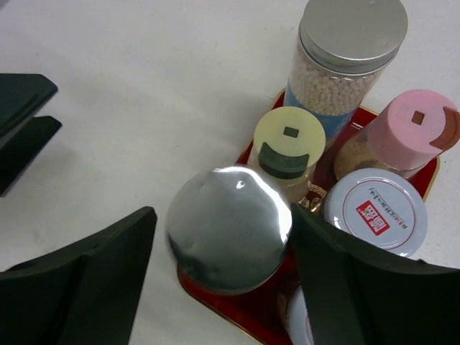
The grey-lidded jar seen at [348, 39] sits 117 millimeters from the gripper's fingertips.
The sideways correction needed to align the end effector with the red tray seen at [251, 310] is 23 millimeters right.
